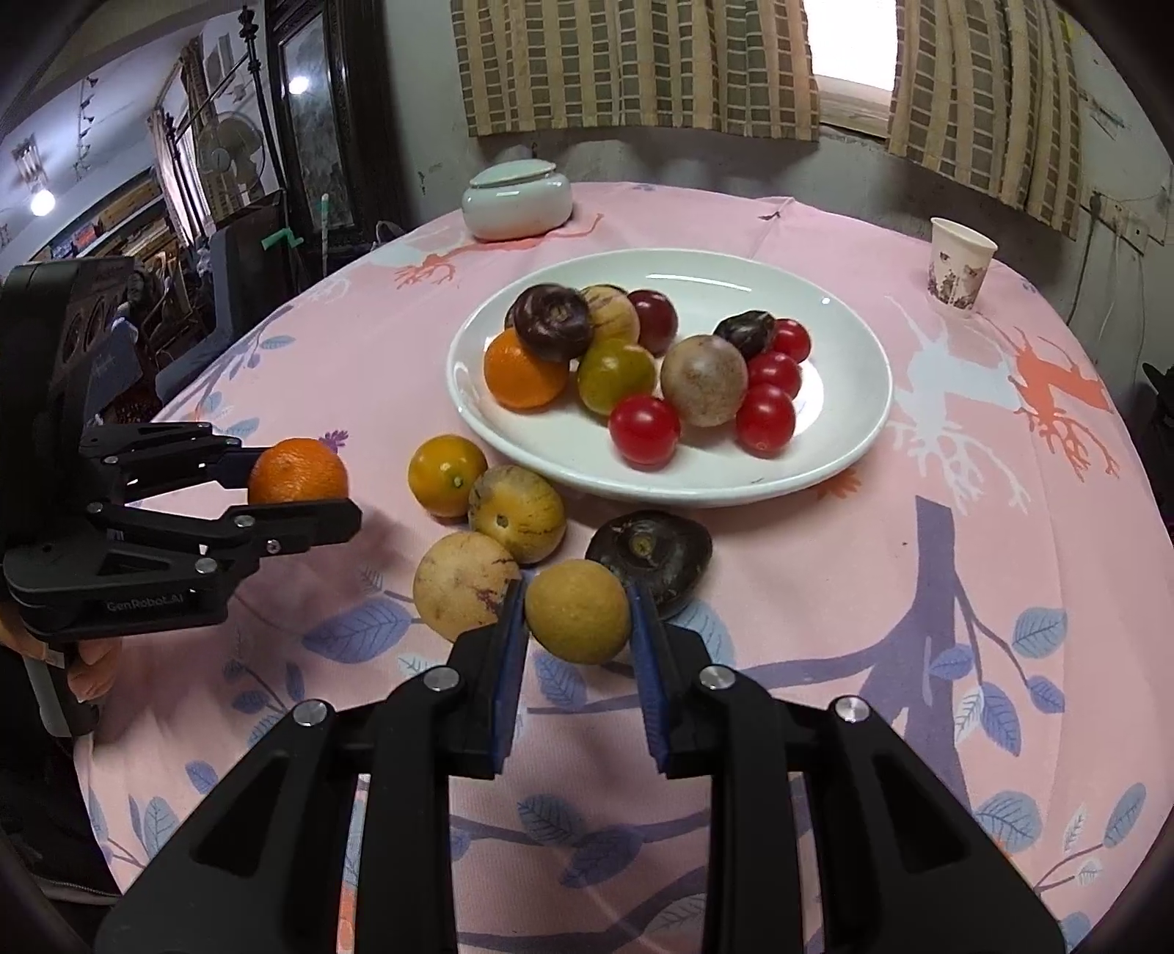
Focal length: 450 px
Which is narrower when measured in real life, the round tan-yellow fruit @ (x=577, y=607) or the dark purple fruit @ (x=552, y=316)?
round tan-yellow fruit
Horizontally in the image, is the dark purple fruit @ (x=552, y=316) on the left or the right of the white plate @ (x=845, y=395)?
left
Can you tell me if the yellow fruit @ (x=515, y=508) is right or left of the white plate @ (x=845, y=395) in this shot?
left
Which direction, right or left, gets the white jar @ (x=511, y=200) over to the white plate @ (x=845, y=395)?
right
